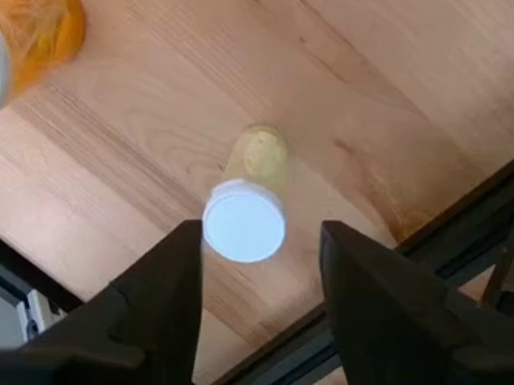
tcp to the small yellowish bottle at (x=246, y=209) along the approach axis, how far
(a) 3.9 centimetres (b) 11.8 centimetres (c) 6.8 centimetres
a
